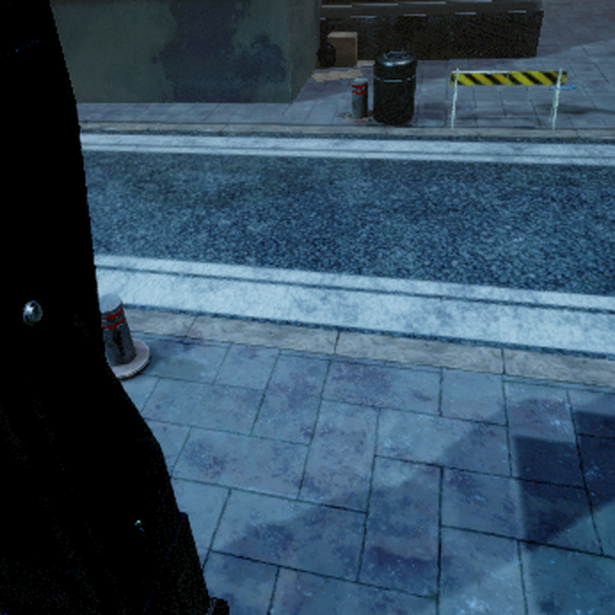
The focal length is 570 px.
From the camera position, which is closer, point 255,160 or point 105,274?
point 105,274

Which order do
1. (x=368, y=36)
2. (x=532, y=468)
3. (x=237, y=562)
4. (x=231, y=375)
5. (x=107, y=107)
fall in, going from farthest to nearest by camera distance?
1. (x=368, y=36)
2. (x=107, y=107)
3. (x=231, y=375)
4. (x=532, y=468)
5. (x=237, y=562)

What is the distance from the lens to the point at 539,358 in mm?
4413

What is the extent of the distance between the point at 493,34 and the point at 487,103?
2.70m

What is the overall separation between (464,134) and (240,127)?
3316 millimetres

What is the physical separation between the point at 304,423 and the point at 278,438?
0.71 feet

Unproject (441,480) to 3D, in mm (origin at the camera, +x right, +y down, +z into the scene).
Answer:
(800, 1046, 3613)

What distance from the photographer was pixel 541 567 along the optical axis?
319cm

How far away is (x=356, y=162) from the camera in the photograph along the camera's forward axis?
7449mm

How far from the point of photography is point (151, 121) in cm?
900

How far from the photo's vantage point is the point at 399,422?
3.98m

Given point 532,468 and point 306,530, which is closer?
point 306,530

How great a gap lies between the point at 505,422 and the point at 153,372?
2.58 m

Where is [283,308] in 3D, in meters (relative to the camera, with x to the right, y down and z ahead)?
(-0.23, 0.00, 5.04)

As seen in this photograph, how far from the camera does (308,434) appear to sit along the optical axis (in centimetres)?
391

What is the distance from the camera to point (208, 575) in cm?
316

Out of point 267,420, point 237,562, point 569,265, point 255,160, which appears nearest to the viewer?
point 237,562

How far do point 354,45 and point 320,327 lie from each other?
791 cm

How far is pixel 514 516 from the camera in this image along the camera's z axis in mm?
3423

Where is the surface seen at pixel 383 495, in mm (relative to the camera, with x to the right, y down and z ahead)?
(437, 1118, 3539)

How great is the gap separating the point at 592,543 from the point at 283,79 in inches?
313

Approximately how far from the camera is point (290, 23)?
346 inches

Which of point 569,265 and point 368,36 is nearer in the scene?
point 569,265
